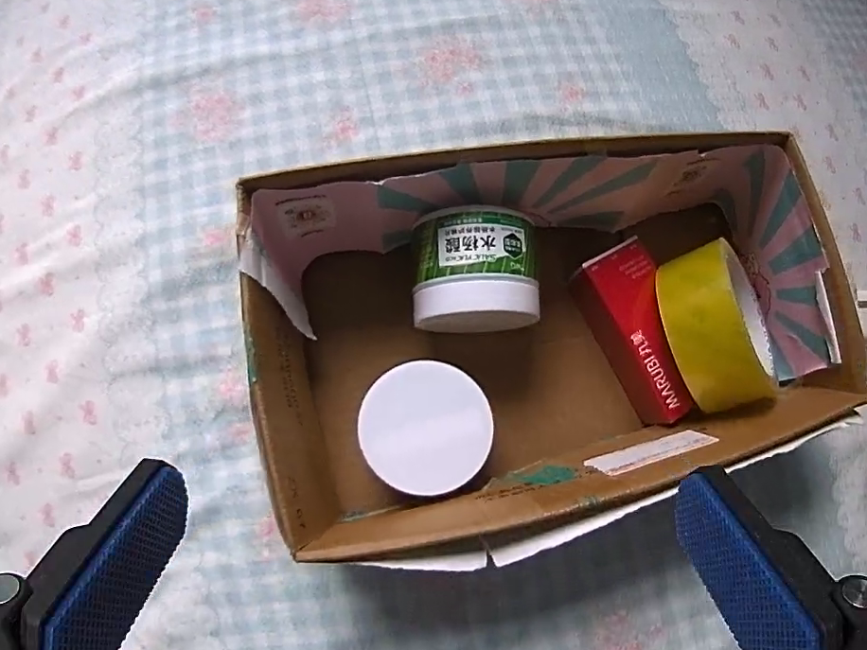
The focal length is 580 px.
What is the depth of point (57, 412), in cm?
31.1
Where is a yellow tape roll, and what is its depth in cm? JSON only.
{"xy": [714, 329], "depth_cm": 27.6}
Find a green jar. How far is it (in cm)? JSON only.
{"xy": [477, 282], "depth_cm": 28.7}
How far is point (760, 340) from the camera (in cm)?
32.5
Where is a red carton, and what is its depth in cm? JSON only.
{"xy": [633, 329], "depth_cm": 31.5}
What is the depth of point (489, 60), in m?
0.40
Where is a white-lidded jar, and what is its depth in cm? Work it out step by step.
Position in the image: (427, 429)
Edges: (357, 429), (493, 429)
Apparent size = 493 - 357 = 136 px
True size ≈ 6.9 cm
Depth = focal length * true size / apparent size = 580 * 6.9 / 136 = 29.4 cm
